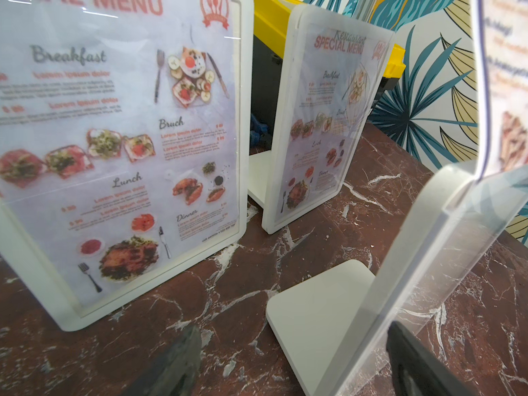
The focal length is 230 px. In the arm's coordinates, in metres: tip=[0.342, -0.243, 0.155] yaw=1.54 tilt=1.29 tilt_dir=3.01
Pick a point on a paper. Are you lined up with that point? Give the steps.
Paper: at (103, 137)
Going straight down, the gripper lands at: (236, 391)
Gap right in the image ≈ -0.118 m
Gap up in the image ≈ 0.087 m
Image right, in the arm's axes = (cos(yaw), sin(yaw)) = (cos(1.54), sin(1.54)) = (0.031, 1.000)
Image up, in the arm's axes = (-sin(yaw), cos(yaw)) = (-1.000, 0.031)
Move = gap right × image right + gap up × image up = -0.118 × (0.031, 1.000) + 0.087 × (-1.000, 0.031) = (-0.091, -0.115) m
Goal = tip + move = (0.342, -0.243) + (-0.091, -0.115) = (0.251, -0.358) m
Distance to move = √((-0.091)² + (-0.115)²) = 0.147 m
Lined up (within 0.02 m)? 0.147 ≥ 0.02, so no
